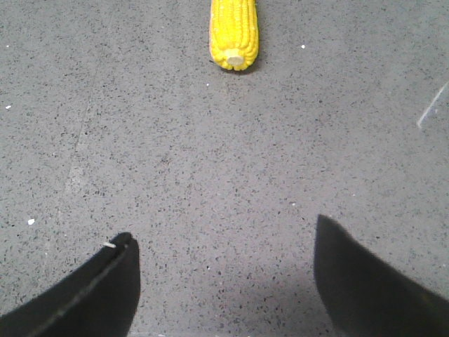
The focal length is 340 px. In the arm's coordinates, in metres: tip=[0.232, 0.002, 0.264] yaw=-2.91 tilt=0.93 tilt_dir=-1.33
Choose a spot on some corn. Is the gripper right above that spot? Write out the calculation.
Corn: pixel (233, 29)
Where the gripper would land: (236, 324)
Gap right in the image ~ 0.007 m
Gap up in the image ~ 0.261 m
Image right, in the arm's axes = (cos(yaw), sin(yaw)) = (cos(-2.91), sin(-2.91)) = (-0.973, -0.230)
Image up, in the arm's axes = (-sin(yaw), cos(yaw)) = (0.230, -0.973)
Move = gap right * image right + gap up * image up = 0.007 * (-0.973, -0.230) + 0.261 * (0.230, -0.973) = (0.053, -0.256) m
Target = tip + move = (0.232, 0.002) + (0.053, -0.256) = (0.285, -0.254) m
Distance to move = sqrt(0.053**2 + (-0.256)**2) = 0.261 m
Lined up (within 0.02 m)? 0.261 >= 0.02, so no
